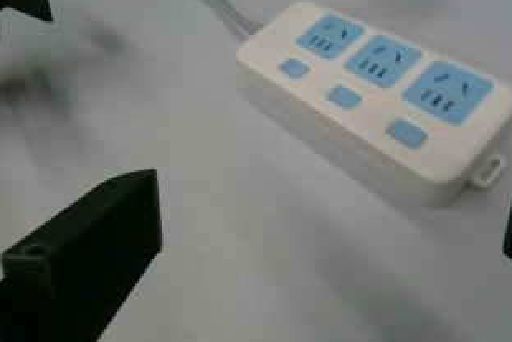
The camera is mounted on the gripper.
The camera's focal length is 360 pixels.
| the power strip located at x=408, y=108 end-to-end length | 17.4 centimetres. |
| the power strip located at x=408, y=108 distance from viewpoint | 18.6 centimetres. |
